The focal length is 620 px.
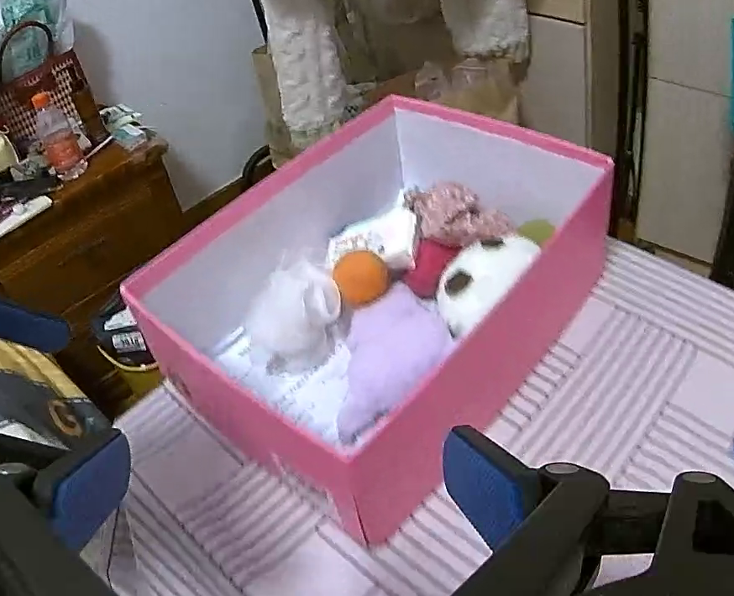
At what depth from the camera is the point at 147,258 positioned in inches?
47.55

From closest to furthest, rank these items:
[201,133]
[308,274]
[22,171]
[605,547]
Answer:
[605,547] < [308,274] < [22,171] < [201,133]

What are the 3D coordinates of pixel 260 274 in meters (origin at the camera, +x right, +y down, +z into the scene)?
(-0.080, -0.018, 0.473)

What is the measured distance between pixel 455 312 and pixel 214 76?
1329mm

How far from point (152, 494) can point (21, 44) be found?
3.500 feet

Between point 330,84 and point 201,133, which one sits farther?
point 201,133

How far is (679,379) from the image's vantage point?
401mm

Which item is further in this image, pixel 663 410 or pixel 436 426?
pixel 663 410

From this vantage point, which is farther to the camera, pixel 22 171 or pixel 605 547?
pixel 22 171

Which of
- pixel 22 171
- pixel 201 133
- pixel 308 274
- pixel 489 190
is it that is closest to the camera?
pixel 308 274

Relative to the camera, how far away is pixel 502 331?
13.68 inches

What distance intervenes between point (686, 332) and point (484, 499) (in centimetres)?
37.9

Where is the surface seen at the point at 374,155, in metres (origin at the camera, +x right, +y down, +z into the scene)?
(0.007, -0.120, 0.524)

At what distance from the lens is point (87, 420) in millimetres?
886

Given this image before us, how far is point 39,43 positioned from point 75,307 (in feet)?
1.818

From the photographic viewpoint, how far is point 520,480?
107mm

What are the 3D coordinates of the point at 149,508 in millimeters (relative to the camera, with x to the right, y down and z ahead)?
(-141, 140, 380)

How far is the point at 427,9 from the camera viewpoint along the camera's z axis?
135.8 centimetres

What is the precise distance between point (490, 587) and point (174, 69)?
1569 mm

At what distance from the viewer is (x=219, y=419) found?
1.279 ft

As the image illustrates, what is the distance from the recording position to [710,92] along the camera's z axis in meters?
0.952

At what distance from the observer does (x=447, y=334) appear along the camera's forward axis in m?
0.404

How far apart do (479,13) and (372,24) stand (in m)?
0.360
